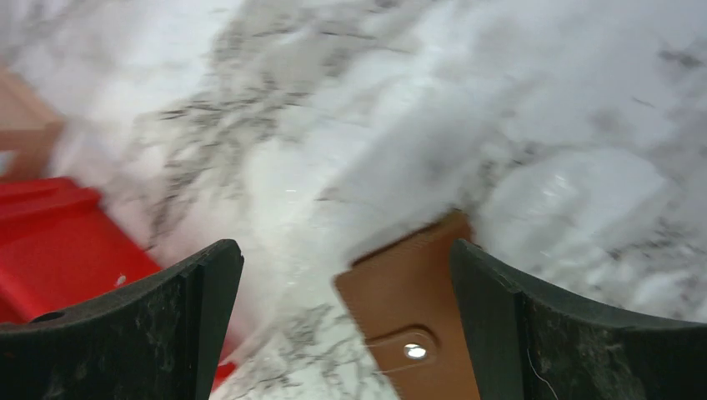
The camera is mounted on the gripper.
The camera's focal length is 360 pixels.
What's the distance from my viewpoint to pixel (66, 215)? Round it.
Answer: 22 cm.
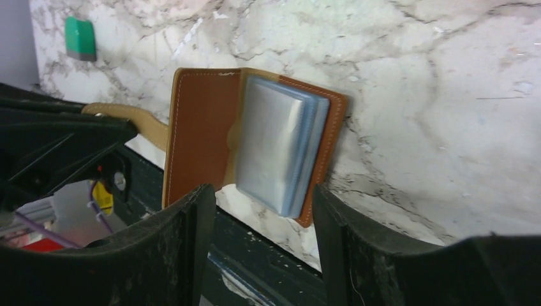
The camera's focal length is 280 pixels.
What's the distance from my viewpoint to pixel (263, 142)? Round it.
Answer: 21 cm.
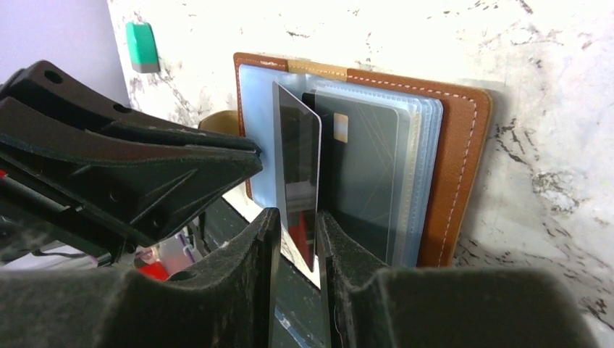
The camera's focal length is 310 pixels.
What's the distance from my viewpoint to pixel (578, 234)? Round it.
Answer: 8 cm.
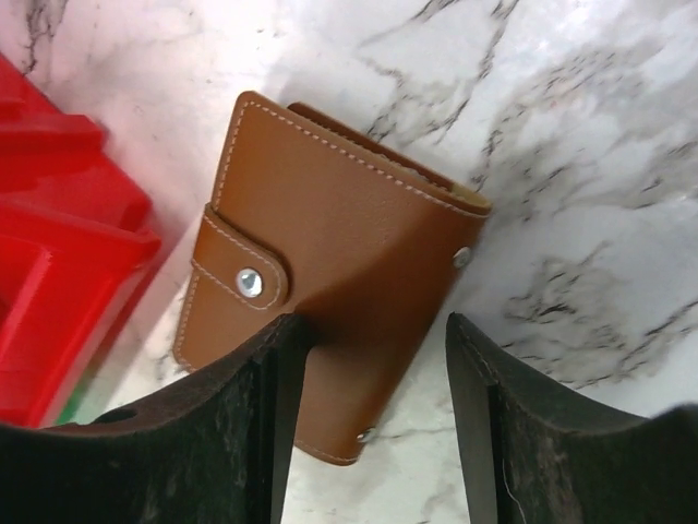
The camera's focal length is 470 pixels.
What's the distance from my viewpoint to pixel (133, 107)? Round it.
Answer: 18 cm.
